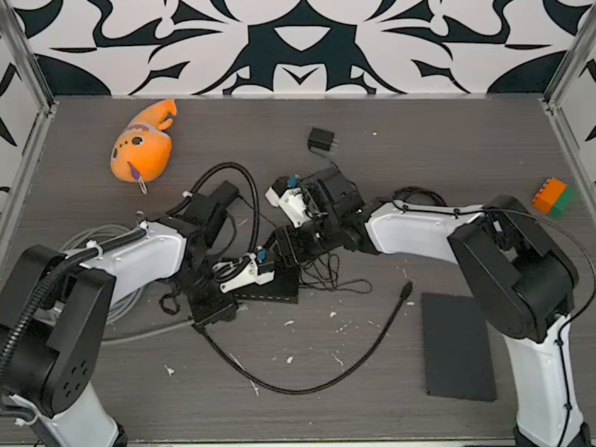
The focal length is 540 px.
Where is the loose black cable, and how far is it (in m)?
(314, 391), 0.834 m
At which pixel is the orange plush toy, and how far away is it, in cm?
(142, 152), 103.3 cm
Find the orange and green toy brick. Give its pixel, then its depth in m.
(555, 197), 1.042 m
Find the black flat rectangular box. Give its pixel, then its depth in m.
(457, 359), 0.858 m
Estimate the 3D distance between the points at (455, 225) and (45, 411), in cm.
44.8
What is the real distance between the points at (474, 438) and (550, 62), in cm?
82.7
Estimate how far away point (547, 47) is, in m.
1.197
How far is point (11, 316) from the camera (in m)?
0.483
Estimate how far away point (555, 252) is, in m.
0.574
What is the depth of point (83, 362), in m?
0.497
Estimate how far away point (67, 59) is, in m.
1.202
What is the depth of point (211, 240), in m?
0.797
